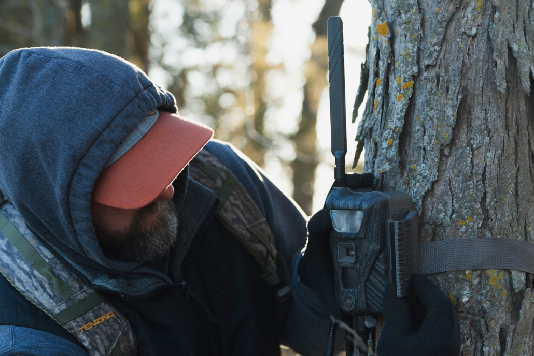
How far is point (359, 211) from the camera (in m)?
1.76
